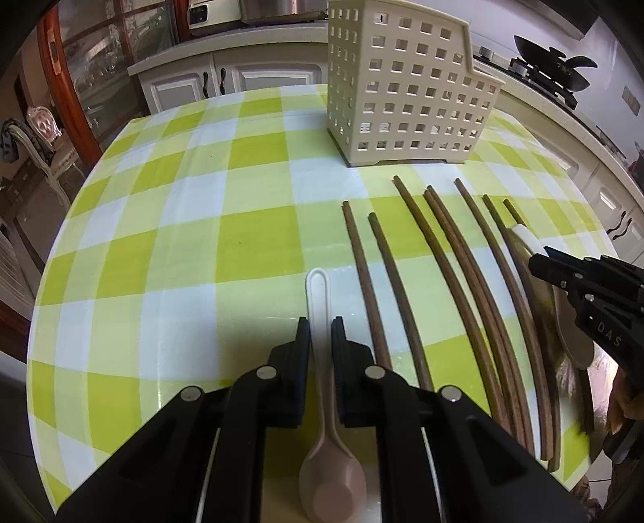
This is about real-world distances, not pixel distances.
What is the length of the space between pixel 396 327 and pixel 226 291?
102 millimetres

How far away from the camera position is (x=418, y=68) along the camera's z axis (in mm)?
127

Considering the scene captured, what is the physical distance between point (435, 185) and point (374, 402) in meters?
0.195

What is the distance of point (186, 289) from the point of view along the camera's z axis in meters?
0.142

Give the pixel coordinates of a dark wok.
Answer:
(552, 68)

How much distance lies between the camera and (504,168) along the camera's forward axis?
0.764ft

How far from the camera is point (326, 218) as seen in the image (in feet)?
0.569

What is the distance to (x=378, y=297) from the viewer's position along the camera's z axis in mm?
143

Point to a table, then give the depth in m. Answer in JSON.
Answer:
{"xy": [169, 241], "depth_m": 0.161}

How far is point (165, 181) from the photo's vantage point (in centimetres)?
19.9

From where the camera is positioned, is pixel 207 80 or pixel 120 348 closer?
pixel 120 348

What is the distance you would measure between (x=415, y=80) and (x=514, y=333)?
0.634ft

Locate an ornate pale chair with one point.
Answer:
(42, 136)

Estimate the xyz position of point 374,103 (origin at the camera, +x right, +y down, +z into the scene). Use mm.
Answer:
(39, -118, 151)

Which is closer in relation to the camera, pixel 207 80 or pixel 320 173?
pixel 320 173

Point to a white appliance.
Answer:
(207,12)

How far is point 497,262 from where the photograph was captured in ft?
0.519

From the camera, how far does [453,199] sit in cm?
19.0

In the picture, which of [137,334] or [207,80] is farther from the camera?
[207,80]

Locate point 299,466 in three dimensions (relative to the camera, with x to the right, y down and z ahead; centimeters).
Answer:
(-1.1, 10.1, 9.4)

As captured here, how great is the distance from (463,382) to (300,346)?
0.100 meters
